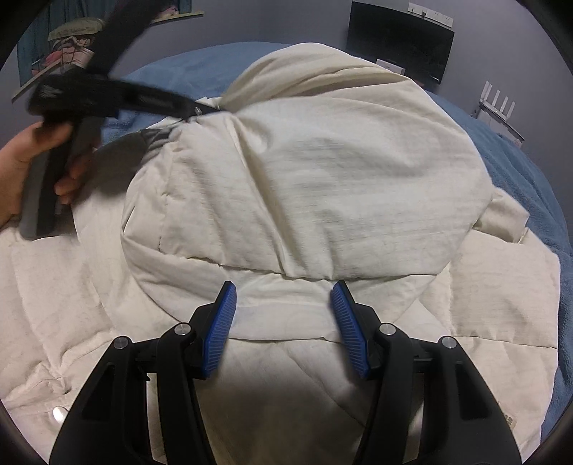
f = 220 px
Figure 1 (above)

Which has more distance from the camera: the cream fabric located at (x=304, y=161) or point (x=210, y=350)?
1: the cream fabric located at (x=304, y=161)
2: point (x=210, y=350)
1

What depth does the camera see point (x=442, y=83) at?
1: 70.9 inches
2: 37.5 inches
2

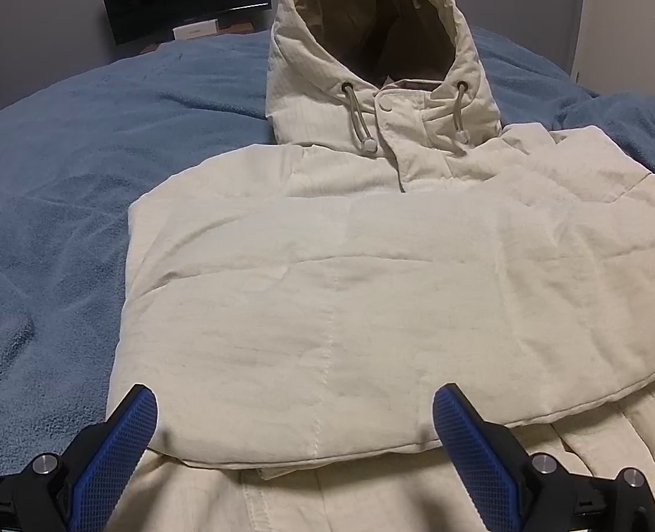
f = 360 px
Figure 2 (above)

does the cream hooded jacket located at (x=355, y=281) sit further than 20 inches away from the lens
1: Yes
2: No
2

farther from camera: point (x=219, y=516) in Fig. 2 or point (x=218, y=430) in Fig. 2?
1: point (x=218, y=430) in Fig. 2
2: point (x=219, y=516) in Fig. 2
1

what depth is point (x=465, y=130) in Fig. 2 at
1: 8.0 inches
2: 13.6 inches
2

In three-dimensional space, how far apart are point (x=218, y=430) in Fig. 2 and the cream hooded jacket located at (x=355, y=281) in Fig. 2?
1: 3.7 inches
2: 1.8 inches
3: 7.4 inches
1

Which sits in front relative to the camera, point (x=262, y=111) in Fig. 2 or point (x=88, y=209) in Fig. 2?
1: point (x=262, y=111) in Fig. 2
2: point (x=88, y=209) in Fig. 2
2

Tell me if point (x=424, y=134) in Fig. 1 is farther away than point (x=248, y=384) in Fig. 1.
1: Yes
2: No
1

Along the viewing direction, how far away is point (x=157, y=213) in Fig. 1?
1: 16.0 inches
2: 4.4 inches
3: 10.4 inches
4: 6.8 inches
2

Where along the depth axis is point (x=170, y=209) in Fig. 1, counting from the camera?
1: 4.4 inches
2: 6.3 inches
1

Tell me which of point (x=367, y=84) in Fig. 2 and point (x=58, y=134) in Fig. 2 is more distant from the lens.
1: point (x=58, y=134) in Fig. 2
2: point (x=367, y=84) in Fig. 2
1

